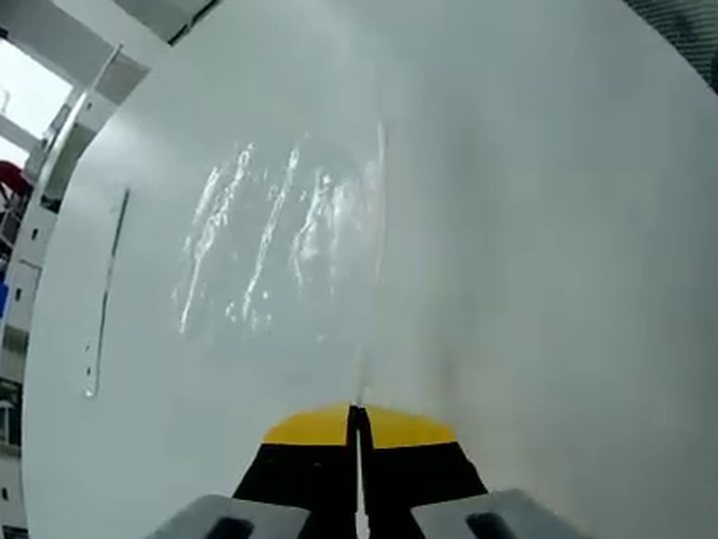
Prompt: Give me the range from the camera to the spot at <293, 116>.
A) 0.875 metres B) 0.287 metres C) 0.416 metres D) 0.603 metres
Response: B

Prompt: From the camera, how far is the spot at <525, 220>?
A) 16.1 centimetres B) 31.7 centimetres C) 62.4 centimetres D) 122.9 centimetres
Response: A

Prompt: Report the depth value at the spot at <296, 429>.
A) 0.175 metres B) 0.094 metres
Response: B

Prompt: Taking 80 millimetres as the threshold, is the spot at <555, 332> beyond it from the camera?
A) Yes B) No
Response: A

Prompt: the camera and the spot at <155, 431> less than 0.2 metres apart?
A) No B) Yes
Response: A

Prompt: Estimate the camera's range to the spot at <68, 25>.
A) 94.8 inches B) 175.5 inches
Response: A

